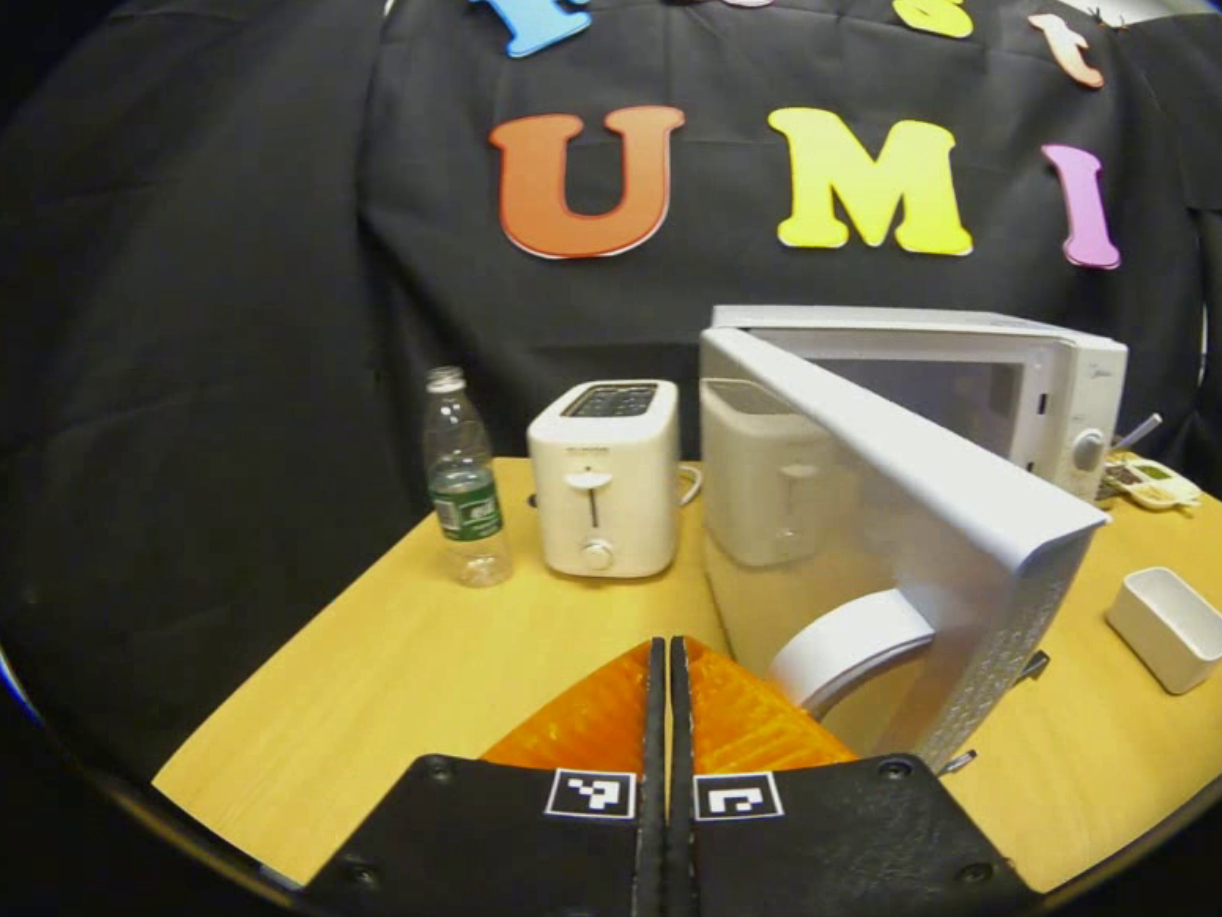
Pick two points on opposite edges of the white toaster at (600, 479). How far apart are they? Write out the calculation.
Physical size ≈ 12.3 cm
Endpoints: (535, 480), (676, 478)
Size in pixels = √((676 - 535)² + (480 - 478)²) = 141 px
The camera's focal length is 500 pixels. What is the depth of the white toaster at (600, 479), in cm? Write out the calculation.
Depth = focal length × physical size / size in pixels = 500 × 12.3 / 141 = 43.6 cm
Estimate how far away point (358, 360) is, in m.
0.667
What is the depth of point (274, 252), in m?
0.499
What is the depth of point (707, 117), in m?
0.675
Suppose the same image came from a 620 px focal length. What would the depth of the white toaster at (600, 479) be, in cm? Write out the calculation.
Depth = focal length × physical size / size in pixels = 620 × 12.3 / 141 = 54.1 cm
